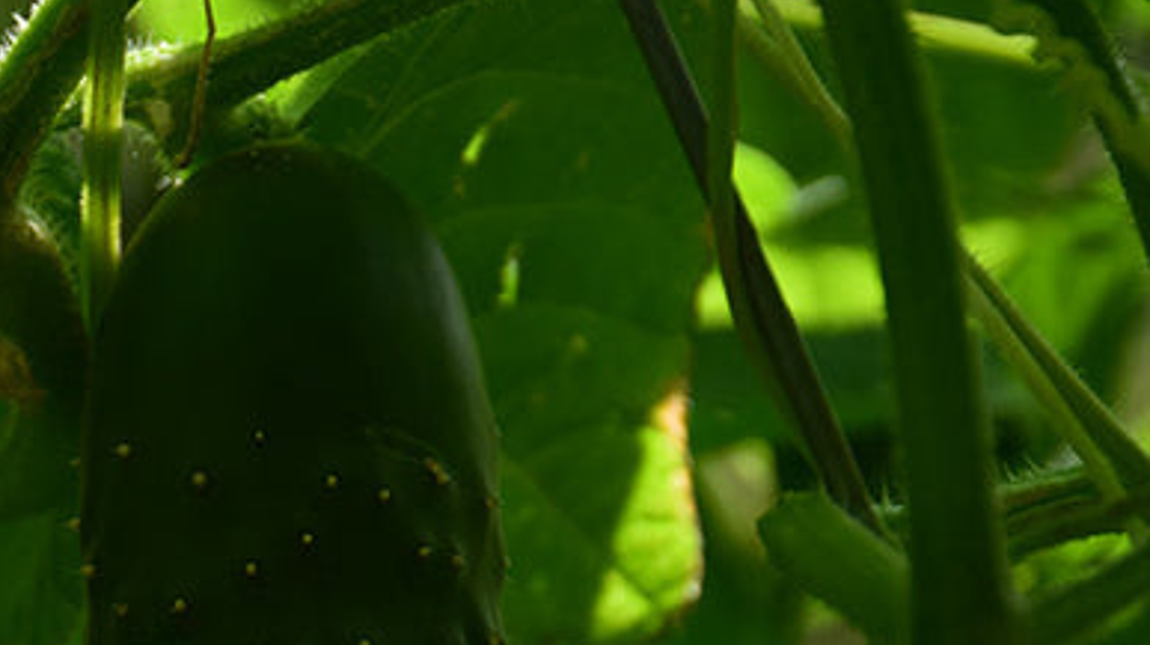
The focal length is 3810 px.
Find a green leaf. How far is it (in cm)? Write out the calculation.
Position in the image: (557, 286)
Opposite edges: (491, 1), (634, 631)
Size in the image = sqrt((634 - 491)^2 + (631 - 1)^2) = 646 px
Actual size: about 9.3 cm
Depth = focal length * actual size / size in the image = 3810 * 9.3 / 646 = 54.8 cm
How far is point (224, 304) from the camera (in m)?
0.434
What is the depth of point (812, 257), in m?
0.701
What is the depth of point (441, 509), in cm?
43.6
